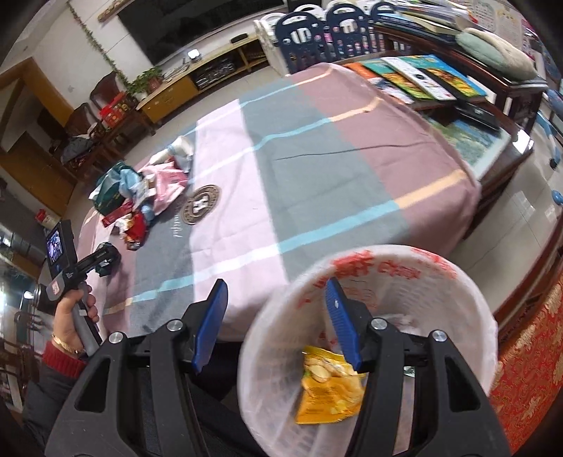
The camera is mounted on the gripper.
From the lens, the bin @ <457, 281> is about 16.3 cm away.
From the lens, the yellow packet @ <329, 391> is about 23.8 cm away.
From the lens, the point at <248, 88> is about 169.0 cm away.
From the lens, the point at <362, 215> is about 24.7 cm away.
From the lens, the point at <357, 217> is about 24.9 cm away.
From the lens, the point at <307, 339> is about 28.9 cm away.
